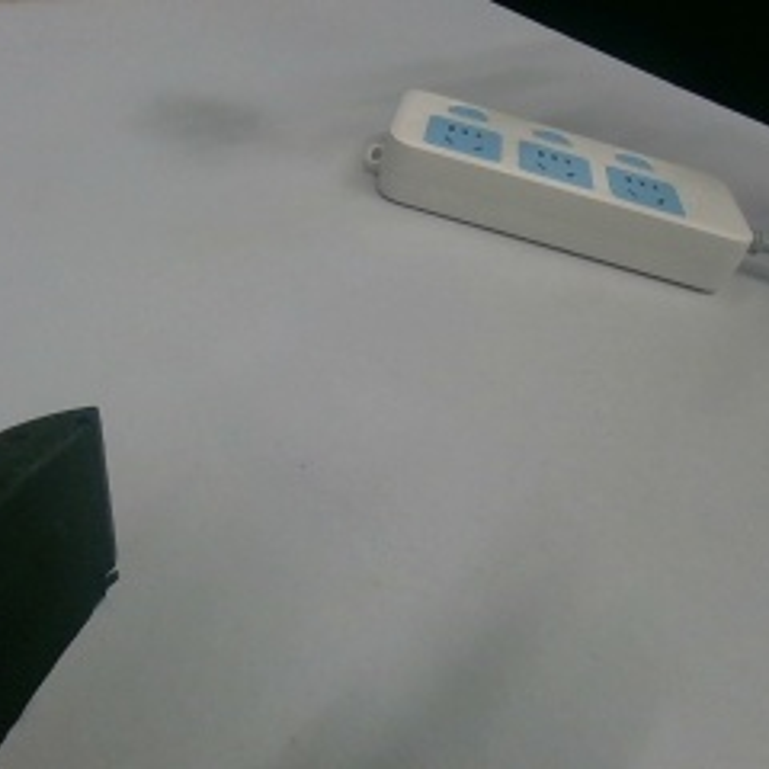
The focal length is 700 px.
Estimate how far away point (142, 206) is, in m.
0.269
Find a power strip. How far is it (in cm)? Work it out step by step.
Pixel: (472, 165)
Edges: (385, 139), (752, 245)
Span in pixels = √((752 − 385)² + (245 − 139)²) = 382 px
Actual span ≈ 16.5 cm
Depth = focal length × actual span ÷ span in pixels = 700 × 16.5 ÷ 382 = 30.2 cm
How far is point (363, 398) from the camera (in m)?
0.220
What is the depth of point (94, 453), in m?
0.082
